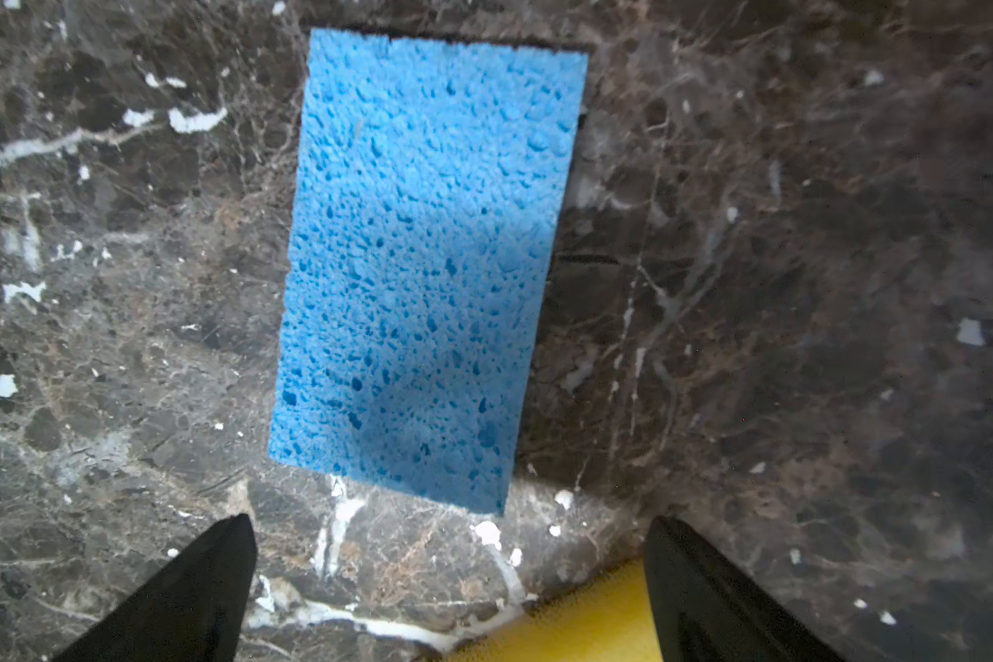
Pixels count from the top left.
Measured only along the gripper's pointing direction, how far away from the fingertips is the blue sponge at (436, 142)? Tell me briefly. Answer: About 60 millimeters along the axis.
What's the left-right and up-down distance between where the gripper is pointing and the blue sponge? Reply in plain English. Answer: Needs 1 millimeter to the left and 73 millimeters up to point at the blue sponge.
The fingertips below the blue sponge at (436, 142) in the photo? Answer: Yes.
